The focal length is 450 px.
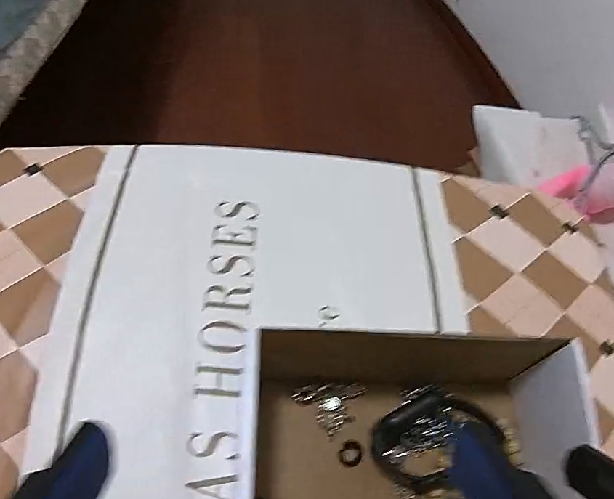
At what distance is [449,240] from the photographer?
331 millimetres

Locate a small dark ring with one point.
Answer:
(350,452)

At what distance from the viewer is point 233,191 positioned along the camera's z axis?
0.32 meters

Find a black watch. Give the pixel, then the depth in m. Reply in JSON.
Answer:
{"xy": [410, 423], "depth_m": 0.221}

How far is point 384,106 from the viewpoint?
1178mm

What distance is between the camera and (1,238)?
0.27m

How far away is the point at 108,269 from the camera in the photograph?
0.888 ft

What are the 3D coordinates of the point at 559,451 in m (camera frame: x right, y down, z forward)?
(0.146, 0.109, 0.206)

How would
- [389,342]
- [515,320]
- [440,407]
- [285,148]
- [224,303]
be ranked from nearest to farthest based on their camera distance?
[389,342] < [440,407] < [224,303] < [515,320] < [285,148]

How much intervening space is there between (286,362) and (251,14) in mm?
1468

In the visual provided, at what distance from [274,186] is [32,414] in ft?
0.75

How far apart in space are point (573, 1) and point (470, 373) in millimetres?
1122

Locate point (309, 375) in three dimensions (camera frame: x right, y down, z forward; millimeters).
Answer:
(2, 69, 237)

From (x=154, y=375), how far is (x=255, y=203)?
143mm

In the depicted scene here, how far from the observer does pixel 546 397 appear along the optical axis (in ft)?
0.74

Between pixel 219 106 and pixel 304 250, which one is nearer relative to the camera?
pixel 304 250

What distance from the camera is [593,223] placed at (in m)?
0.77

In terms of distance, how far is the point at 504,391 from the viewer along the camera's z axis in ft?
0.86

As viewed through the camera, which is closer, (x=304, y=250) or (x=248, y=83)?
(x=304, y=250)
